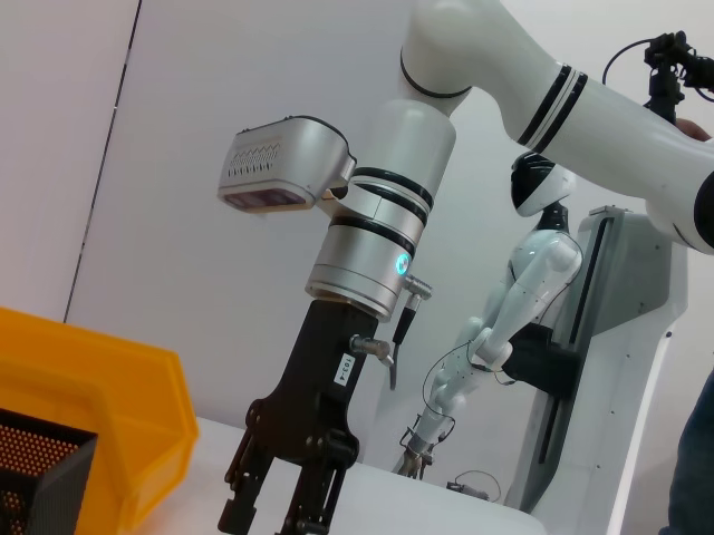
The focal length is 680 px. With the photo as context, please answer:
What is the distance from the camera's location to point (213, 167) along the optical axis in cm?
83.7

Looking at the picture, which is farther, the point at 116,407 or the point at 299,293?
the point at 299,293

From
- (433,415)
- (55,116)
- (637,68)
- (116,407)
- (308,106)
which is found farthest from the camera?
(637,68)

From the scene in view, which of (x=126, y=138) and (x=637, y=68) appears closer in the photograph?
(x=126, y=138)

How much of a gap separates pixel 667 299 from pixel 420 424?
2.461 ft

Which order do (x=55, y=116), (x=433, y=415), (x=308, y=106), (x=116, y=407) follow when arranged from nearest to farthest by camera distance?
1. (x=116, y=407)
2. (x=55, y=116)
3. (x=308, y=106)
4. (x=433, y=415)

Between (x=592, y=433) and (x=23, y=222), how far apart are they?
1628mm

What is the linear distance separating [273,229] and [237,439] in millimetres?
254

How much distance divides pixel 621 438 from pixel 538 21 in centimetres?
137.9

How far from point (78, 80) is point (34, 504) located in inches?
21.83

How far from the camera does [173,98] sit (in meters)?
0.83

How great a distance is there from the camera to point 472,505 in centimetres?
73.2

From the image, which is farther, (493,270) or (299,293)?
(493,270)

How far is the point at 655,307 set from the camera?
72.84 inches

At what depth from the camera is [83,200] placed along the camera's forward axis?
2.679ft

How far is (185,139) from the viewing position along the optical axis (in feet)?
2.74

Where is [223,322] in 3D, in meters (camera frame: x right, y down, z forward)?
(-0.156, 0.065, 0.843)

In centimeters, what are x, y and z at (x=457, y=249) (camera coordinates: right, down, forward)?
(37.7, -7.5, 236.3)

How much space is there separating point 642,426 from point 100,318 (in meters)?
1.54

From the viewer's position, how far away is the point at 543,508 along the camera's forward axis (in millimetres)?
1929

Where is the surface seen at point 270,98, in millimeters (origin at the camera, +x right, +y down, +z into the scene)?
(-96, -210, 832)

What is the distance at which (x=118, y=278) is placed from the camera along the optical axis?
2.774 feet

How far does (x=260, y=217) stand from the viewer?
0.84 metres
